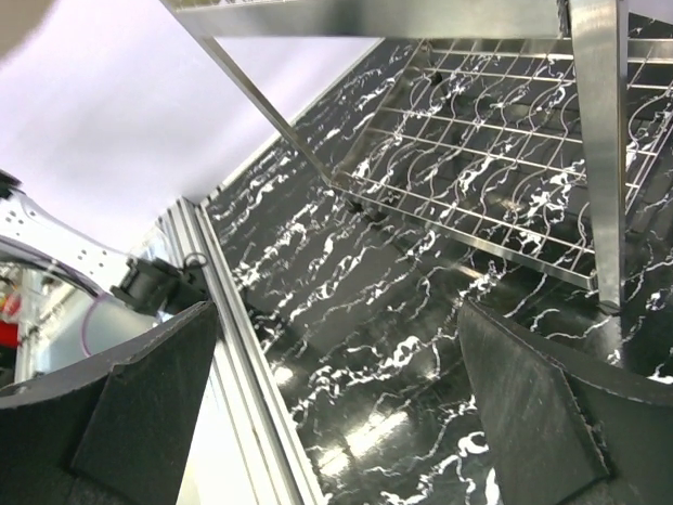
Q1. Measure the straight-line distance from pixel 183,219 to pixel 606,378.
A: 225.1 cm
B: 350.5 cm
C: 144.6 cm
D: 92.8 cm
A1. D

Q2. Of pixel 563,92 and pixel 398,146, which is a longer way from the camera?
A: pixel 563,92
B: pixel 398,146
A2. B

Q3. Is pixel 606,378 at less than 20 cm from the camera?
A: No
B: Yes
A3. B

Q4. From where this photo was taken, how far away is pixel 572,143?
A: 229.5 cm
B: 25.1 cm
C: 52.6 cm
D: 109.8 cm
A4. C

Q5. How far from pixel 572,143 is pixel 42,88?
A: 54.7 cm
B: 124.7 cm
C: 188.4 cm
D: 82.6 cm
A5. D

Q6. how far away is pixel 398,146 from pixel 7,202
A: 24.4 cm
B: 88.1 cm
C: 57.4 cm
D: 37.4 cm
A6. C

